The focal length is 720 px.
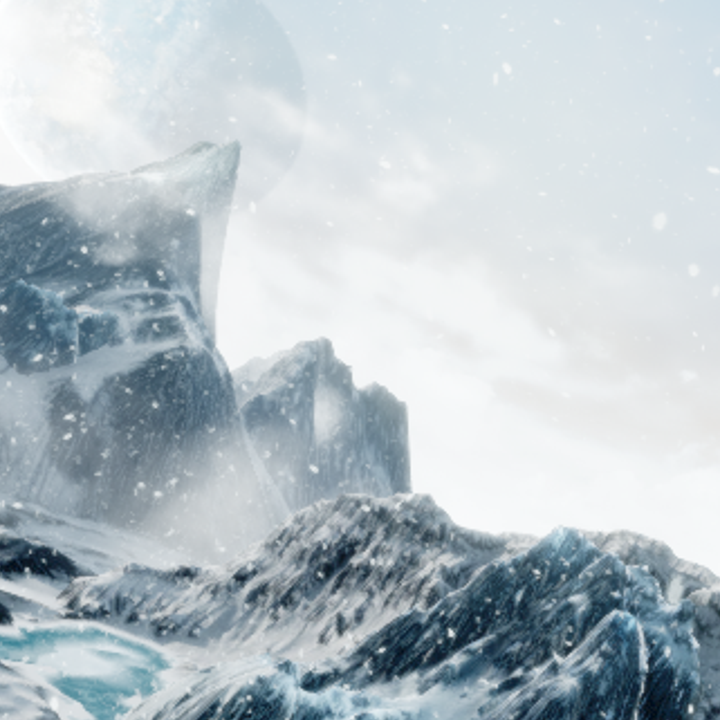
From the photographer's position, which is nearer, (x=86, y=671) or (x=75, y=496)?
(x=86, y=671)

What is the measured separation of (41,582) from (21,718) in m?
10.2

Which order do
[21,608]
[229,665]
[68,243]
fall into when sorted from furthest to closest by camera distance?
[68,243] > [21,608] > [229,665]

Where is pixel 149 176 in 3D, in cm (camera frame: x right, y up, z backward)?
(-1910, 1768, -6995)

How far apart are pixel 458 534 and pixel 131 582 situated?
28.2 feet

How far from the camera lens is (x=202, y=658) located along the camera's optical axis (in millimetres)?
18690

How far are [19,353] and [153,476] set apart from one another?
32.4 feet

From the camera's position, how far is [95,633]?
18783 millimetres

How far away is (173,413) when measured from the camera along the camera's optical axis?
144ft

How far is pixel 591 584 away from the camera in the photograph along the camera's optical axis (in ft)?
53.1

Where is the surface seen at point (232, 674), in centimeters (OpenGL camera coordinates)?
(-186, -491, -1316)

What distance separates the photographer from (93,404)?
138 ft

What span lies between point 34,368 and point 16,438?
5701 mm

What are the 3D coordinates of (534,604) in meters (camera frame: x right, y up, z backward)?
(3.94, -5.20, -16.21)

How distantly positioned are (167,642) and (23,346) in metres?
28.2

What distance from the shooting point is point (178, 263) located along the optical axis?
6036 centimetres

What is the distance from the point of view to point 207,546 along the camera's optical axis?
40.9 metres

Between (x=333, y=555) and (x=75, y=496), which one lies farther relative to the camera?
(x=75, y=496)

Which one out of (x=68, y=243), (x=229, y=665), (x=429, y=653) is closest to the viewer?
(x=229, y=665)

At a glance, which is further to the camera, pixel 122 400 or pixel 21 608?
pixel 122 400

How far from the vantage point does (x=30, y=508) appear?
33372 millimetres

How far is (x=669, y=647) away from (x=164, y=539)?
29930 millimetres

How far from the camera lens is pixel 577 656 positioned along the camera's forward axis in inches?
551
